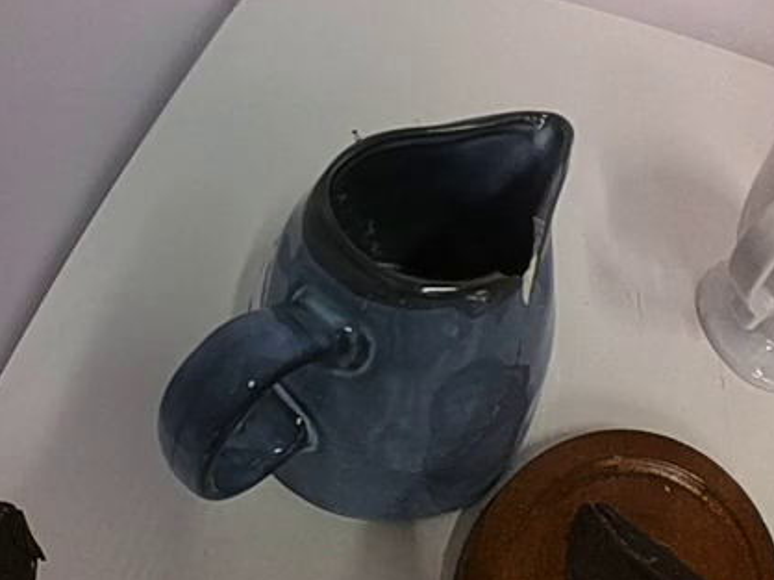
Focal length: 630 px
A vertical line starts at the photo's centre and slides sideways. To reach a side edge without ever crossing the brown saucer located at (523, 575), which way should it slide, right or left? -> Left
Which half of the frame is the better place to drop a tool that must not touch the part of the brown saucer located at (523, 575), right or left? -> Left
